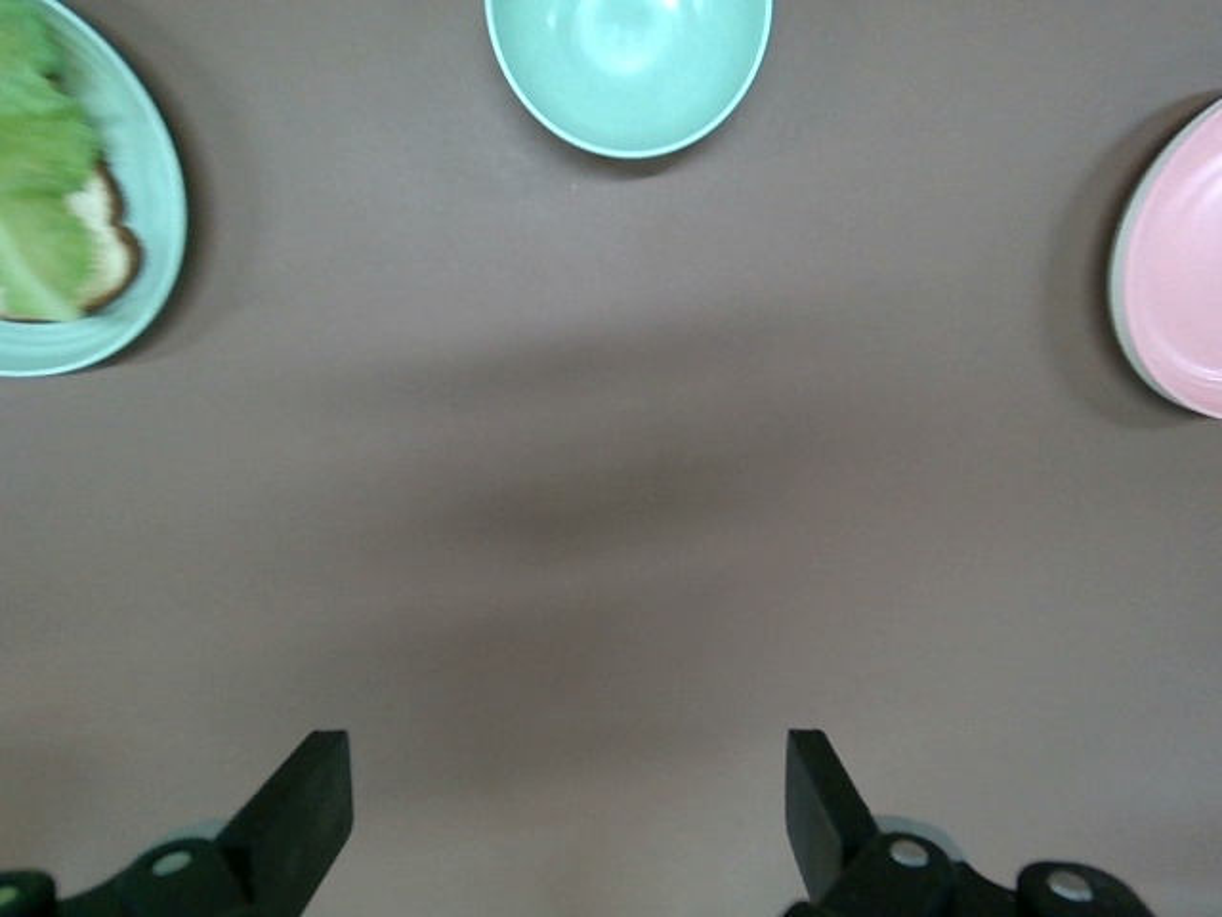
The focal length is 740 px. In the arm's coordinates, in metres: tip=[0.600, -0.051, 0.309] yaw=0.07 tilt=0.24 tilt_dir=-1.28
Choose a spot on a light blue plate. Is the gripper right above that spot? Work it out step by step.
Light blue plate: pixel (625, 77)
Going straight down, the gripper lands at: (571, 411)
Error right in the picture: about 0.036 m
Error up in the picture: about 0.184 m
Picture right, in the arm's axes = (cos(yaw), sin(yaw)) = (cos(0.07), sin(0.07)) = (0.998, 0.070)
Picture up, in the arm's axes = (-sin(yaw), cos(yaw)) = (-0.070, 0.998)
Move = error right * picture right + error up * picture up = 0.036 * (0.998, 0.070) + 0.184 * (-0.070, 0.998) = (0.023, 0.186) m
Target = tip + move = (0.600, -0.051) + (0.023, 0.186) = (0.623, 0.135) m
Distance to move = sqrt(0.023^2 + 0.186^2) = 0.187 m
Lined up (within 0.02 m)? 0.187 >= 0.02, so no
